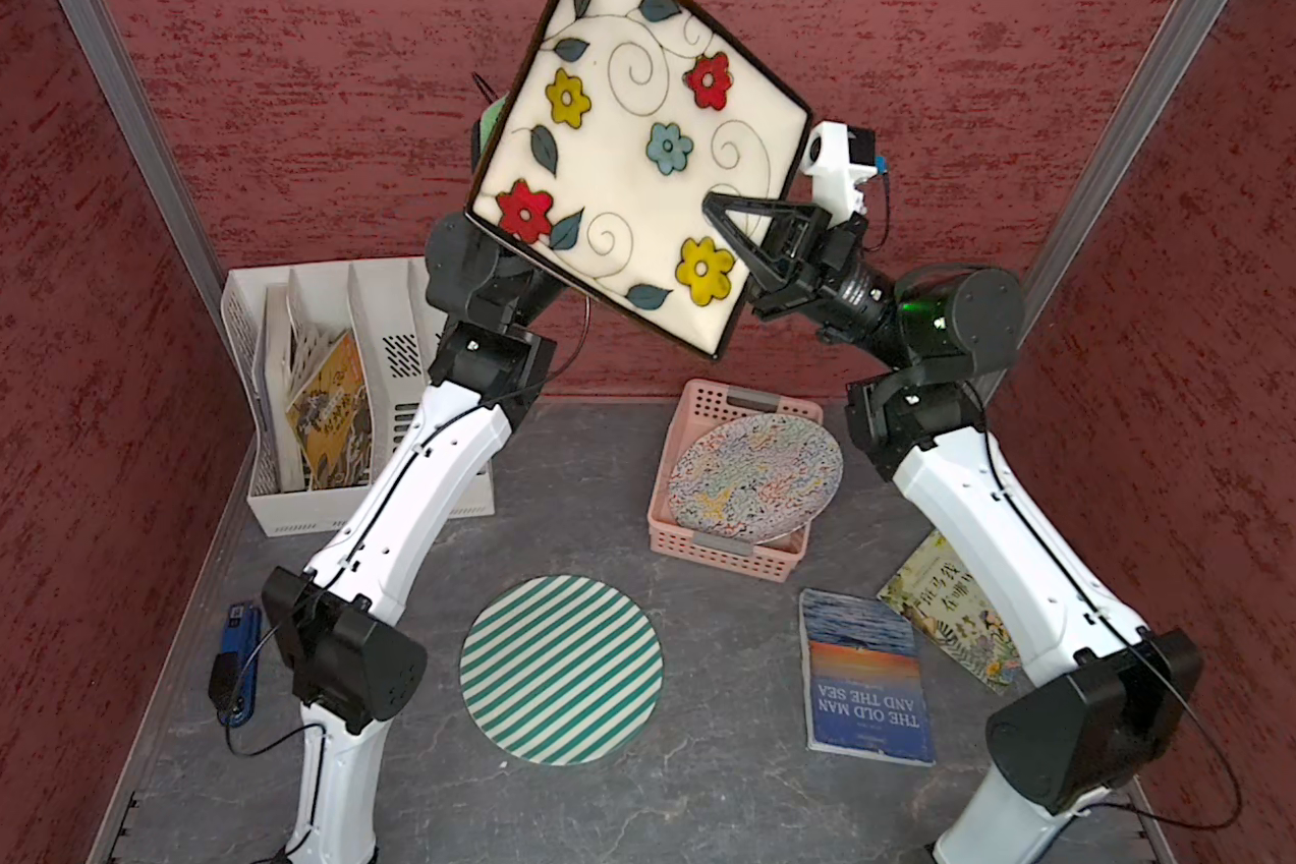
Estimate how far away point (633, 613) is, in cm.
98.0
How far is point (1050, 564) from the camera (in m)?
0.488
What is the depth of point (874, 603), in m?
0.985
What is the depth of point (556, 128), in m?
0.467
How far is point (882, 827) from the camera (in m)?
0.821
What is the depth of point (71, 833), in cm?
80.7
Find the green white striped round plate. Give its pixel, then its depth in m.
(558, 671), 0.923 m
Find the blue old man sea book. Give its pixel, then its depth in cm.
(865, 693), 90.6 cm
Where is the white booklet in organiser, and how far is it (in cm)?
(279, 354), 94.7 cm
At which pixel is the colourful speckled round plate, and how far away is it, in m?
(748, 477), 1.074 m
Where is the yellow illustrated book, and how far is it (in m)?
(329, 422), 0.998 m
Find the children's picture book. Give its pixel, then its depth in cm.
(918, 591), 100.1 cm
